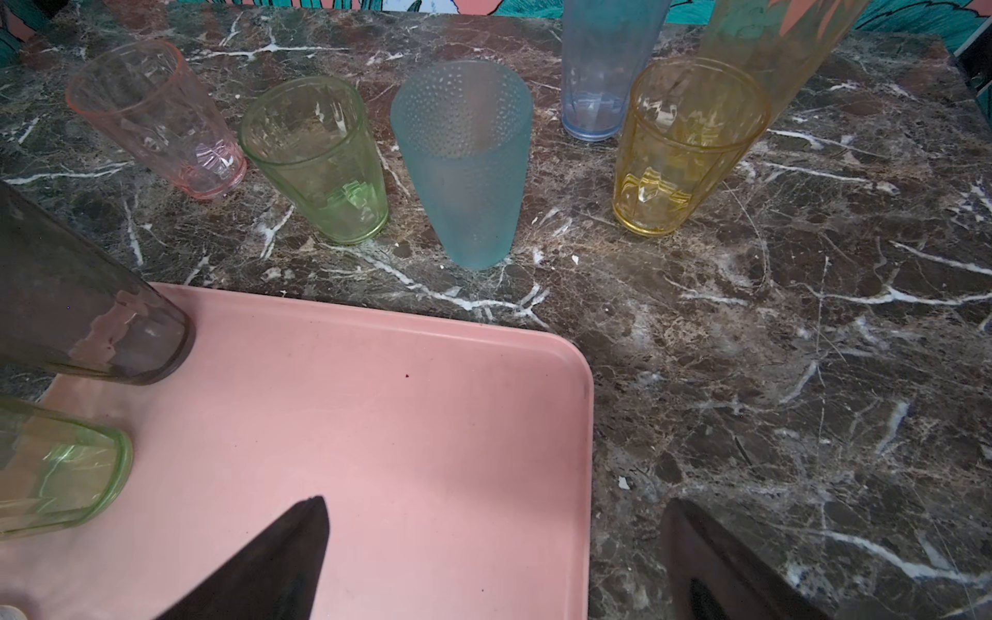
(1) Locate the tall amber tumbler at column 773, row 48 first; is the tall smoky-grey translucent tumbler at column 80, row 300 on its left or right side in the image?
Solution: left
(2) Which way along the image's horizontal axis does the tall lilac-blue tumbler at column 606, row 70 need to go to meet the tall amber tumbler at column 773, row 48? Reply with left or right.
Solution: right
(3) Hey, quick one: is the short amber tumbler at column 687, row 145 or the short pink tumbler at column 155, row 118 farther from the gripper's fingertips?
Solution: short pink tumbler
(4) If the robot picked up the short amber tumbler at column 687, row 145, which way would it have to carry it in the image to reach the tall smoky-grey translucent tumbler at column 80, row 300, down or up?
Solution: down
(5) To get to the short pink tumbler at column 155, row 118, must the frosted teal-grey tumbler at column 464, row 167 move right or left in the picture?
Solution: left
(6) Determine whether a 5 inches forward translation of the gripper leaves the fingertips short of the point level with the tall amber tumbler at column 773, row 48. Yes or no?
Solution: yes
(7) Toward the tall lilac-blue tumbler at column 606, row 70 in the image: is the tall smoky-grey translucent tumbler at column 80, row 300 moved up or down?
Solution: up
